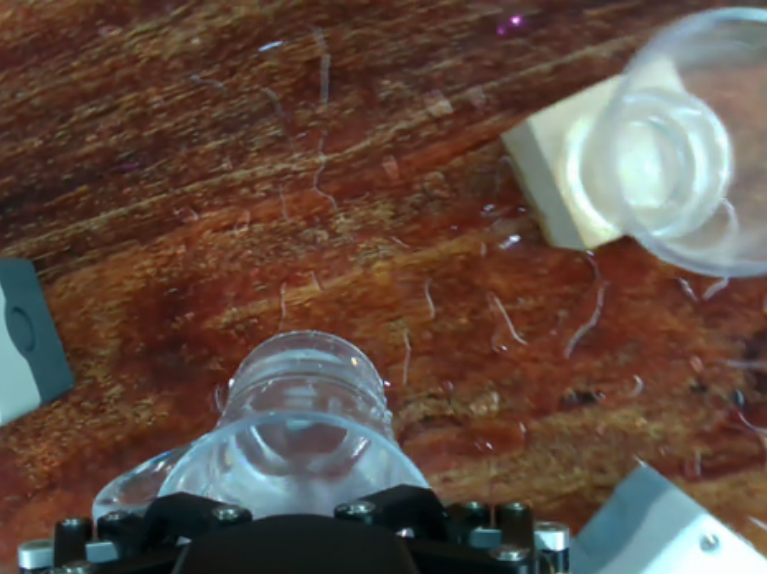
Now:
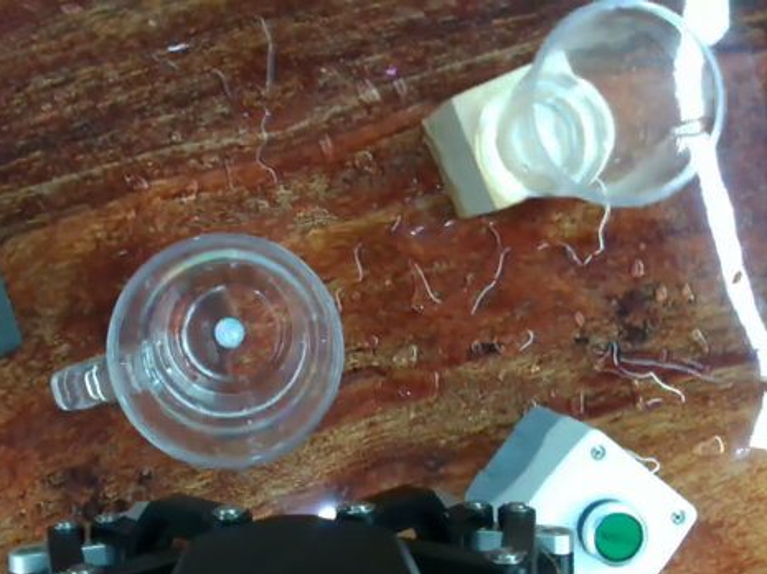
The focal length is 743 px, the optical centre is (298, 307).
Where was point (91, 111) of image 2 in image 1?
[137, 140]
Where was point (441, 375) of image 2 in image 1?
[527, 426]
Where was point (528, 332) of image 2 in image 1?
[634, 378]
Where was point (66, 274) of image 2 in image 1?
[117, 313]
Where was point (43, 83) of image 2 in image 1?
[87, 112]
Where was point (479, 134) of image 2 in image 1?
[563, 159]
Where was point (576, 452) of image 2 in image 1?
[683, 541]
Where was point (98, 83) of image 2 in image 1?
[142, 109]
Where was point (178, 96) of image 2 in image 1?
[227, 120]
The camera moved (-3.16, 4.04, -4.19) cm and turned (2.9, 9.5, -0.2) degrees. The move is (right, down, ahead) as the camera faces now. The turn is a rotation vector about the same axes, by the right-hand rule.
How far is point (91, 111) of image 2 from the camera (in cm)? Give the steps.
Same point in image 1: (137, 140)
Lens distortion: small
With the camera's turn undone = (137, 140) rotated by (-2.9, -9.5, 0.2) degrees = (5, 171)
Parallax in x = 5 − 91 = -86 px
Pixels from centre = 5 − 298 = -293 px
Depth = (focal length × move right − pixels from centre × move ahead) ÷ parallax = (743 × (-3.16) − (-293) × (-4.19)) ÷ (-86) = (-2347.88 − 1227.67) ÷ (-86) = -3575.55 ÷ (-86) = 41.6 cm
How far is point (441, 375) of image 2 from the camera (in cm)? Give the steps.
Same point in image 1: (527, 426)
Lens distortion: small
With the camera's turn undone = (527, 426) rotated by (-2.9, -9.5, 0.2) degrees = (399, 461)
Parallax in y = 461 − 375 = 86 px
Pixels from centre = 461 − 307 = 154 px
Depth = (focal length × move down − pixels from centre × move ahead) ÷ parallax = (743 × 4.04 − 154 × (-4.19)) ÷ 86 = (3001.72 − (-645.26)) ÷ 86 = 3646.98 ÷ 86 = 42.4 cm
